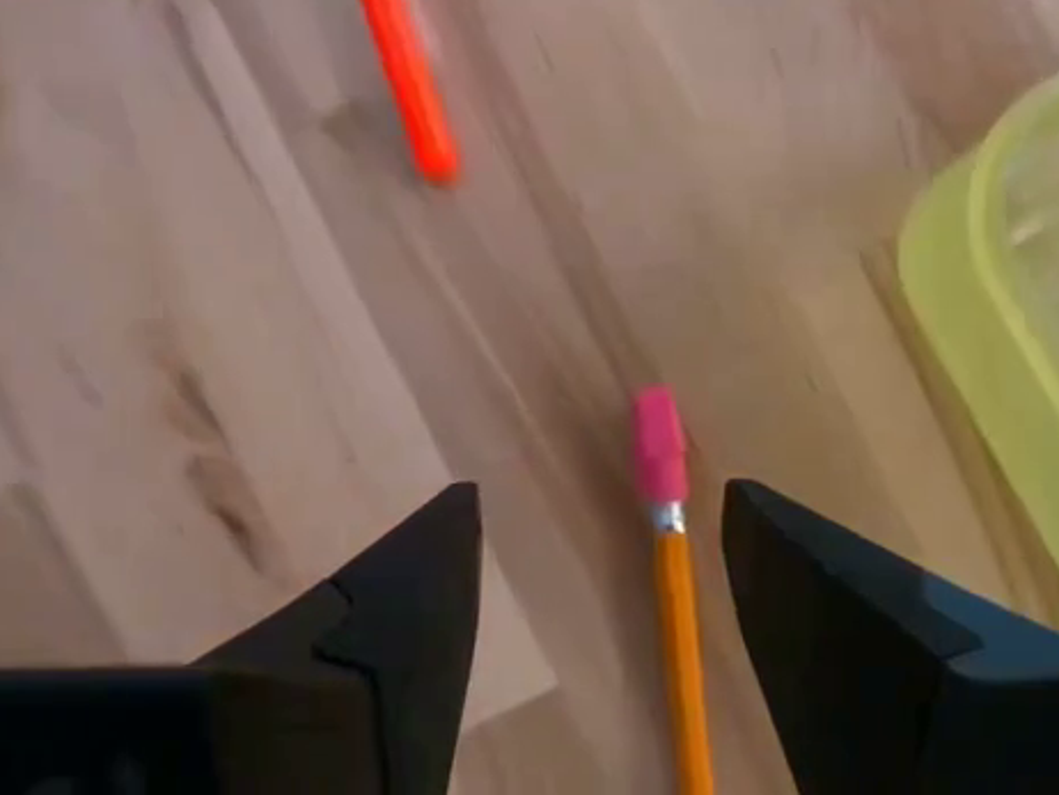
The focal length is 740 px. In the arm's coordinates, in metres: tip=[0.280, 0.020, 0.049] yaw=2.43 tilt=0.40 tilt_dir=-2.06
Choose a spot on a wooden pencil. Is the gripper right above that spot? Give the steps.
Wooden pencil: pixel (672, 589)
Spot straight below the gripper: (618, 473)
Gap right in the picture ≈ 0.012 m
Gap up in the picture ≈ -0.026 m
Picture right, in the arm's axes = (cos(yaw), sin(yaw)) = (cos(2.43), sin(2.43)) = (-0.757, 0.653)
Picture up, in the arm's axes = (-sin(yaw), cos(yaw)) = (-0.653, -0.757)
Move = gap right × picture right + gap up × picture up = 0.012 × (-0.757, 0.653) + (-0.026) × (-0.653, -0.757) = (0.008, 0.028) m
Goal = tip + move = (0.280, 0.020) + (0.008, 0.028) = (0.288, 0.048) m
Length of the move = √(0.008² + 0.028²) = 0.029 m
Lined up (within 0.02 m)? 0.029 ≥ 0.02, so no
